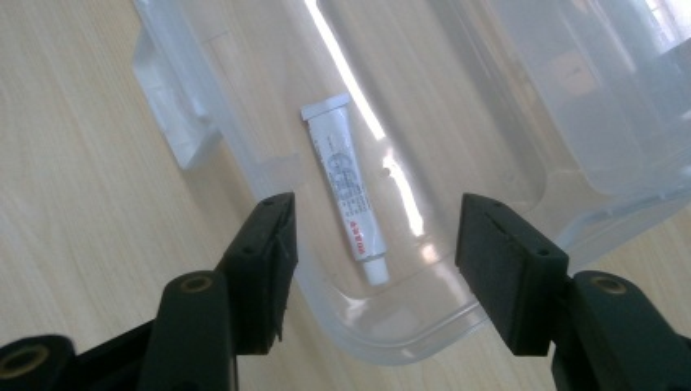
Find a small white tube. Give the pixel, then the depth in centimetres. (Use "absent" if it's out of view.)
[344, 186], 23 cm
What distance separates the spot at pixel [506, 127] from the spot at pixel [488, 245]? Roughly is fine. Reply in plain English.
Around 20 cm, point to point.
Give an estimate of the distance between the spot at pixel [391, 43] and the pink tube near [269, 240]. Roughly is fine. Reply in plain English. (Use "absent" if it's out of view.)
absent
